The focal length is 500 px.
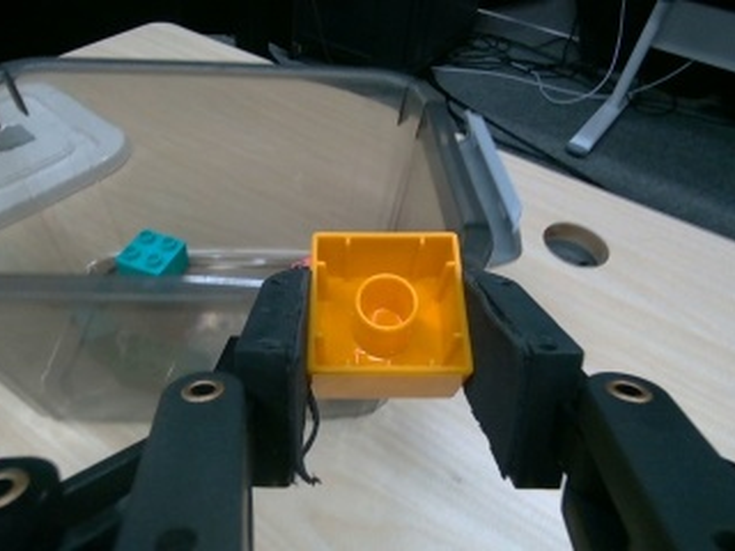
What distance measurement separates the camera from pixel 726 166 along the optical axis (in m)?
1.710

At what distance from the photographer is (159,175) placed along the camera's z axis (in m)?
0.305

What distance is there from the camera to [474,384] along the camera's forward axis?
0.305 feet

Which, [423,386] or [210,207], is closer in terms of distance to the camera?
[423,386]

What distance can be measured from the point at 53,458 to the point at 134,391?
0.207 feet

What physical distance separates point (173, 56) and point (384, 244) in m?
0.538

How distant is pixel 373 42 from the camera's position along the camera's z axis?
1741 millimetres

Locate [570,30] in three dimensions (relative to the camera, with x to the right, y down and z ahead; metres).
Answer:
(0.840, -1.013, 2.096)

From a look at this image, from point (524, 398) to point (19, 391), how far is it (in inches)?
9.42

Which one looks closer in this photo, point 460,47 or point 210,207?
point 210,207

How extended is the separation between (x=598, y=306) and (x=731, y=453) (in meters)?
0.110

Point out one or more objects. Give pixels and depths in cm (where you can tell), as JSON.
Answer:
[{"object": "teal brick", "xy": [150, 253], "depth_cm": 30.6}, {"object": "orange brick", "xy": [387, 313]}]

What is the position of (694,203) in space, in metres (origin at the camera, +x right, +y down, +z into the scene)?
(0.990, -0.219, 1.552)

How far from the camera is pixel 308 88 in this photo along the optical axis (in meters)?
0.276

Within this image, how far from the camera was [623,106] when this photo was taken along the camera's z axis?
186.3 cm

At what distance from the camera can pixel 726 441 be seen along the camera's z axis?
29.0 centimetres

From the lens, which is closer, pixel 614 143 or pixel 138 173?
pixel 138 173

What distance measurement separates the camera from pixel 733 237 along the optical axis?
145.9 centimetres
